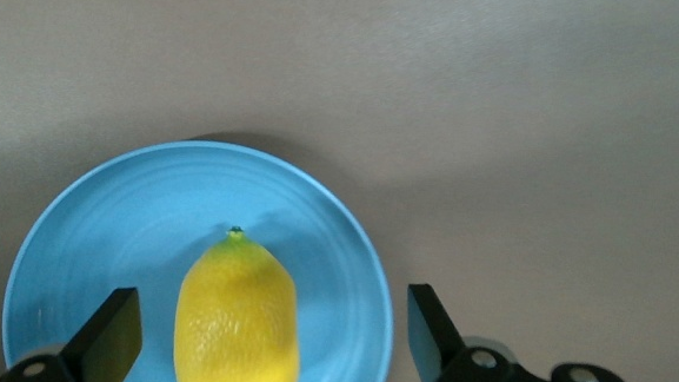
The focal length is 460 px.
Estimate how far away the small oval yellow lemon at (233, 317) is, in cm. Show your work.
Real span ≈ 5.7 cm
Opposite edges: (175, 317), (297, 317)
Span in the image = 297 − 175 = 122 px
Distance from the camera = focal length × real span / span in the image = 460 × 5.7 / 122 = 21.5 cm
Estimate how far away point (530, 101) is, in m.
0.255
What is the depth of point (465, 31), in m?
0.251
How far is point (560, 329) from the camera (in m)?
0.267
